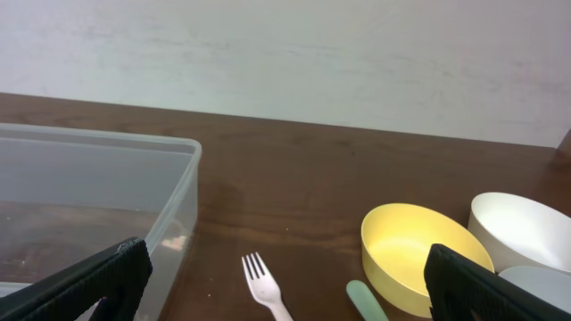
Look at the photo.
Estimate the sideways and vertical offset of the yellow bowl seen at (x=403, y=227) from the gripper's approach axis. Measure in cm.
Right by 13.8 centimeters, then down by 13.9 centimeters.
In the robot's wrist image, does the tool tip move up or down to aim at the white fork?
Down.
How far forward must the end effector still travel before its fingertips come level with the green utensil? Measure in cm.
11.6 centimeters.
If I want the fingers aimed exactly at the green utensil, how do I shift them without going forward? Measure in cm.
Right by 7.7 centimeters, then down by 16.1 centimeters.
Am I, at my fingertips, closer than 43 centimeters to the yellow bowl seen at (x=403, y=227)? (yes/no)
Yes.
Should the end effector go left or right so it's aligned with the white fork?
Left.
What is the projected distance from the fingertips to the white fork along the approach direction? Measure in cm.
12.5 centimeters.
